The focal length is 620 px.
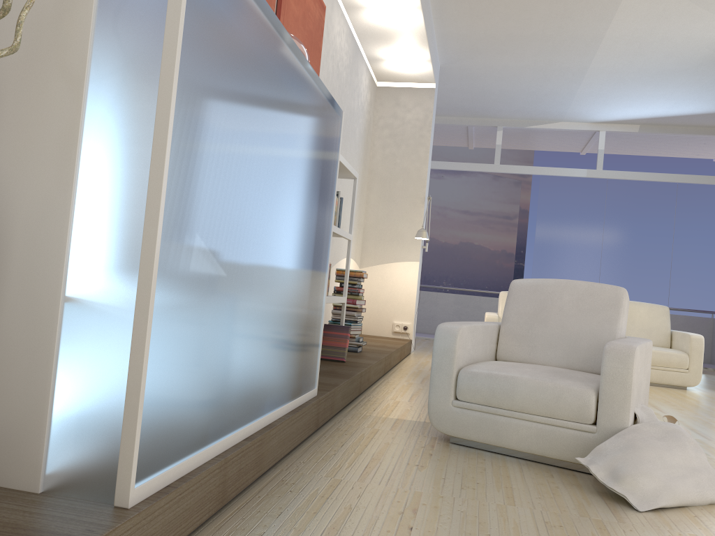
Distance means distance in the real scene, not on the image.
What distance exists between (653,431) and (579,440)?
29 cm

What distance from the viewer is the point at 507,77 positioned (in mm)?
7953

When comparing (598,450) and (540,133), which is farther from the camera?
(540,133)

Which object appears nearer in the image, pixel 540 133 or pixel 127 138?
pixel 127 138

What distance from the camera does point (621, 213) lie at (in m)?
9.42

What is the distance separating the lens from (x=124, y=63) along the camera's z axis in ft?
4.71

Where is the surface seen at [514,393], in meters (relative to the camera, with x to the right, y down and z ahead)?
(0.71, 0.57, 2.80)

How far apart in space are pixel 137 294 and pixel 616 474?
1893 millimetres

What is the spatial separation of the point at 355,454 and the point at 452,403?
0.60m

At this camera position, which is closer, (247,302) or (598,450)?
(247,302)

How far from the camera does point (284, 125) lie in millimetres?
2190

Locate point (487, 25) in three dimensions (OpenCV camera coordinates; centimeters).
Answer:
(137, -255, 650)

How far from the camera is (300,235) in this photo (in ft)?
8.22

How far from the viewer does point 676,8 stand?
5.78 metres

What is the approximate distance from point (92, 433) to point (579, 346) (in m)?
2.53

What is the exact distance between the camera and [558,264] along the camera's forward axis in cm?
955

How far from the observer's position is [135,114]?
4.67 ft

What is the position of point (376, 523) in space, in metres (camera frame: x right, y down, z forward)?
(0.06, 0.77, 1.87)

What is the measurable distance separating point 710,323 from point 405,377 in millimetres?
6216

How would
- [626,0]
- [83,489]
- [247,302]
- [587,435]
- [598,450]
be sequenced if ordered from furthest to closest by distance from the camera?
1. [626,0]
2. [587,435]
3. [598,450]
4. [247,302]
5. [83,489]

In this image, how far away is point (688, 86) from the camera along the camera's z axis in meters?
7.68

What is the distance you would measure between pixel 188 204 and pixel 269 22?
770mm

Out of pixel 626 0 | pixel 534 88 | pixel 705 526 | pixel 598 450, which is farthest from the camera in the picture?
pixel 534 88
